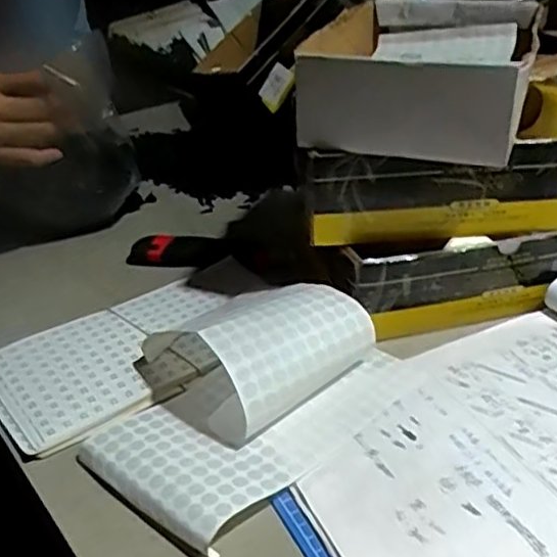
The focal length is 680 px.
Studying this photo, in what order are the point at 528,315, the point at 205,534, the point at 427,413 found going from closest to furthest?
1. the point at 205,534
2. the point at 427,413
3. the point at 528,315

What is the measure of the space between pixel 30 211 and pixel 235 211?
0.711 feet

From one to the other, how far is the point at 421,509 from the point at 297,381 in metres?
0.11

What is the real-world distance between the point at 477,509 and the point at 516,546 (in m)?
0.03

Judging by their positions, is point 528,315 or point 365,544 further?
point 528,315

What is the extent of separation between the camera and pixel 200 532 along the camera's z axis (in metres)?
0.37

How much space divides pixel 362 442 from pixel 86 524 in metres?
0.18

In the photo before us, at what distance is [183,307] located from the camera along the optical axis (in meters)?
0.57

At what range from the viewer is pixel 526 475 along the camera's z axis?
406mm

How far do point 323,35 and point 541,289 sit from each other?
27.5 centimetres

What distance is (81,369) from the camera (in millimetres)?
502

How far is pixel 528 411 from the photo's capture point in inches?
17.83

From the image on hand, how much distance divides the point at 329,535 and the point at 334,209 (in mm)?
236

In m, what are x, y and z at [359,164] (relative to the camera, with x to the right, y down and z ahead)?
(0.058, -0.083, 0.488)

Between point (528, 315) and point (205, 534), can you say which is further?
point (528, 315)

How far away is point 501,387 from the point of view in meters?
0.48

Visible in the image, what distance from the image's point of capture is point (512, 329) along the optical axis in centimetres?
52.7

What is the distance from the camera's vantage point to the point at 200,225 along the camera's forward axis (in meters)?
0.73

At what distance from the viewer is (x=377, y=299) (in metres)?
0.52

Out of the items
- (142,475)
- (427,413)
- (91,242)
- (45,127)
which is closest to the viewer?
(142,475)

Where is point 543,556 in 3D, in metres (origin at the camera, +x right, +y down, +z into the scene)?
(0.141, 0.148, 0.360)

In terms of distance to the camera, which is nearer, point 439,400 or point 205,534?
point 205,534

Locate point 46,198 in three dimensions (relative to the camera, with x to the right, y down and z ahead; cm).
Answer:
(-23.4, -8.1, 68.4)
